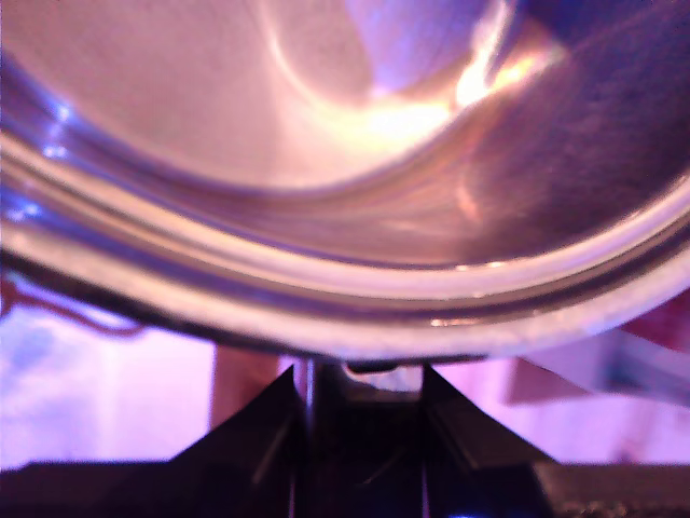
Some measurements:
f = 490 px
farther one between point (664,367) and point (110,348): point (664,367)
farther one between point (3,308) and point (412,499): point (3,308)
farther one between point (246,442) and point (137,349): point (137,349)
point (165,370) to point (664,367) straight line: 21.3 centimetres
